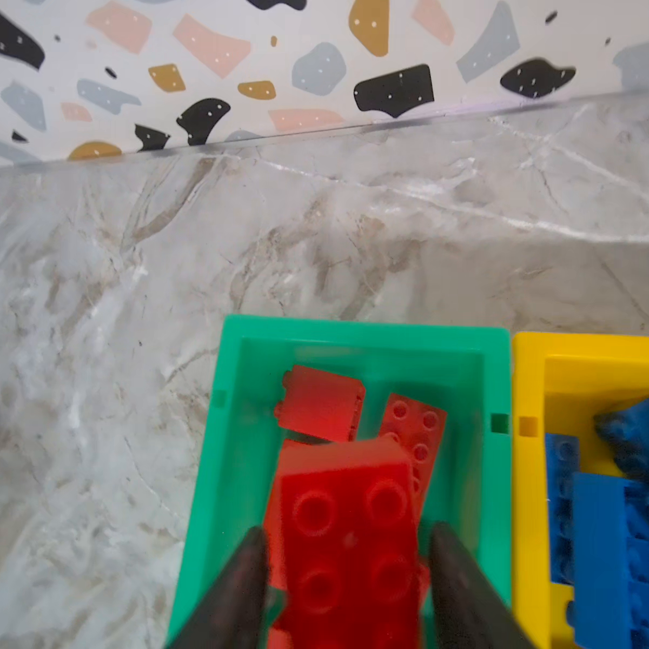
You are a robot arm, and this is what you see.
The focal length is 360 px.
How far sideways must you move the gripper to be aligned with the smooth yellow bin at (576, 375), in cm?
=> right by 9.6
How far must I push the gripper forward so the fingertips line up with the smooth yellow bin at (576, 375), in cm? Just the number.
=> 6.7
